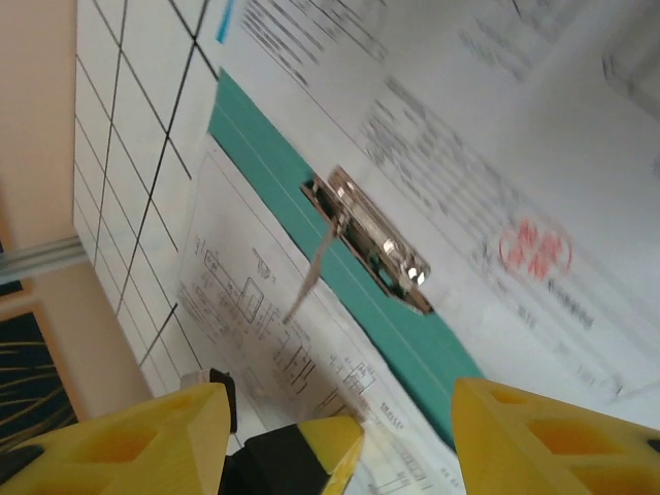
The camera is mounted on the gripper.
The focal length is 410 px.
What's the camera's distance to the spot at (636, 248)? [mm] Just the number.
126
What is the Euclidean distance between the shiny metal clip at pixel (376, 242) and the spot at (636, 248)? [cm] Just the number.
10.9
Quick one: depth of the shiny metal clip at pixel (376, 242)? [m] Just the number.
0.208
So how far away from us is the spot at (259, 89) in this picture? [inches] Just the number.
9.5
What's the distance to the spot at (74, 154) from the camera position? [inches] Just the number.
23.7
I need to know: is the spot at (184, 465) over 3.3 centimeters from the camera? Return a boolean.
true
